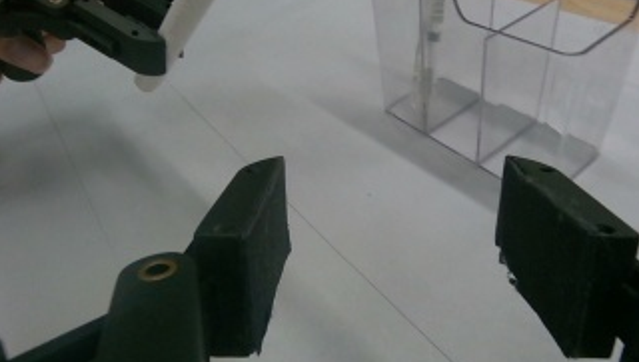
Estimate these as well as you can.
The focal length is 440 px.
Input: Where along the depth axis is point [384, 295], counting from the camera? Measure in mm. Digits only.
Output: 199
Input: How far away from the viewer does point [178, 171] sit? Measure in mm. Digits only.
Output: 295
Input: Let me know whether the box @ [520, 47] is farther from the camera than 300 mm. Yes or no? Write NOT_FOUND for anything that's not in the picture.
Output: no
